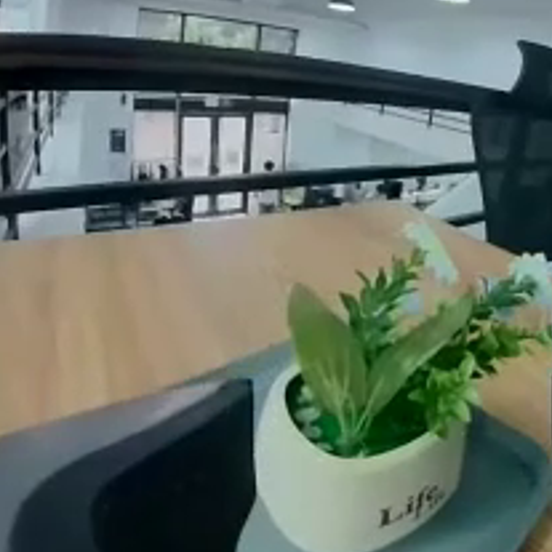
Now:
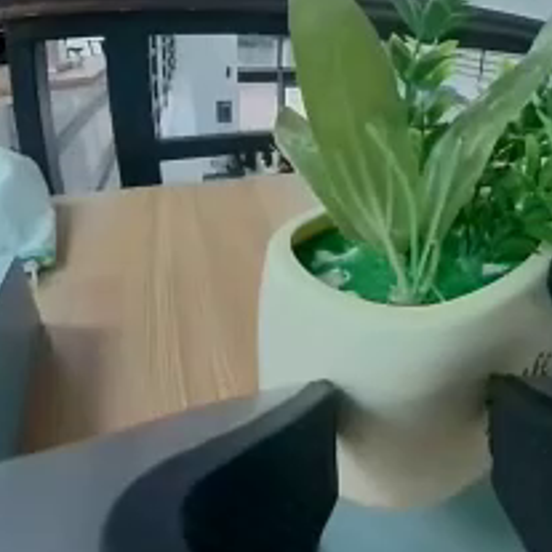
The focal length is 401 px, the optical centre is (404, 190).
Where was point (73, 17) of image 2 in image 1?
out of view
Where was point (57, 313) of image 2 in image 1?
out of view
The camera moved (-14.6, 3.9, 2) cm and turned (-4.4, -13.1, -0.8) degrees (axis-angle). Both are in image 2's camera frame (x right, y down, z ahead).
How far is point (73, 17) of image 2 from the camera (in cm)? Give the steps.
Match in image 1: out of view, so can't triangulate
Depth ≈ 40.4 cm
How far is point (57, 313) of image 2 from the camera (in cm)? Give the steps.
Match in image 1: out of view, so can't triangulate
Depth ≈ 23.7 cm
